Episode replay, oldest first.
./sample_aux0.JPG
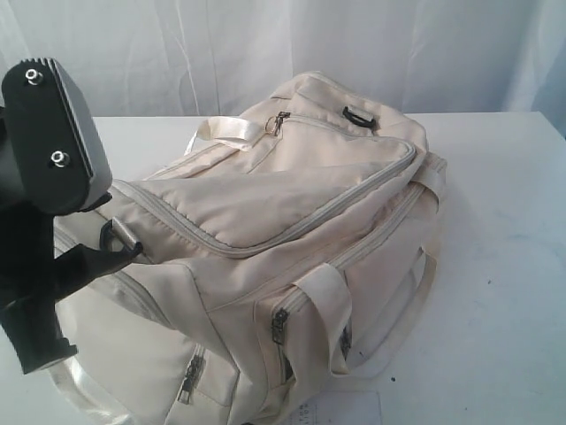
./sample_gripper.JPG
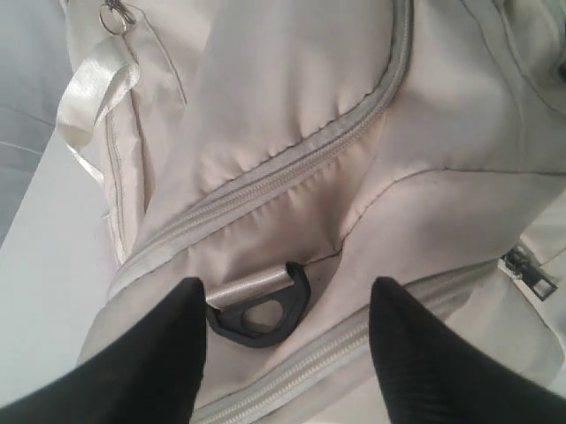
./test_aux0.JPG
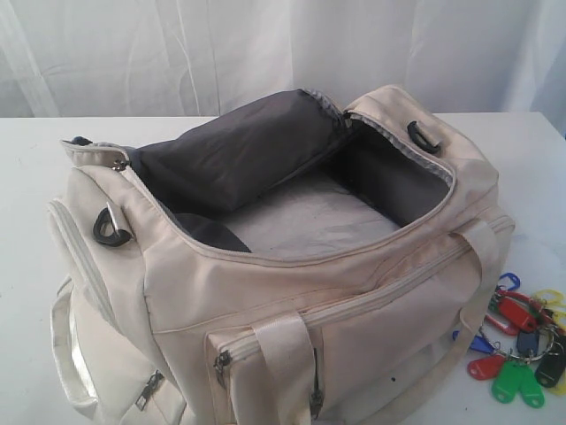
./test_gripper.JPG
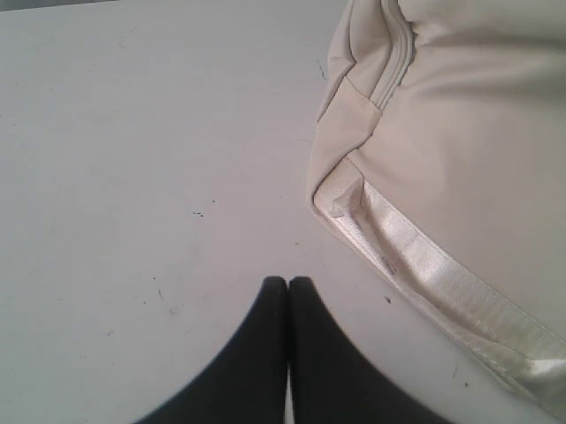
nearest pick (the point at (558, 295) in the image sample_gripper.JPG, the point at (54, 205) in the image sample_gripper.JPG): the point at (558, 295) in the image sample_gripper.JPG
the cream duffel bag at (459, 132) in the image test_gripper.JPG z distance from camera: 23.6 centimetres
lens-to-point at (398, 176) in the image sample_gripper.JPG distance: 16.9 centimetres
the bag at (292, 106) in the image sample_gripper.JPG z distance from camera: 18.8 centimetres
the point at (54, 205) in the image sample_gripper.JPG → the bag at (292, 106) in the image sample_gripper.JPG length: 51.8 centimetres
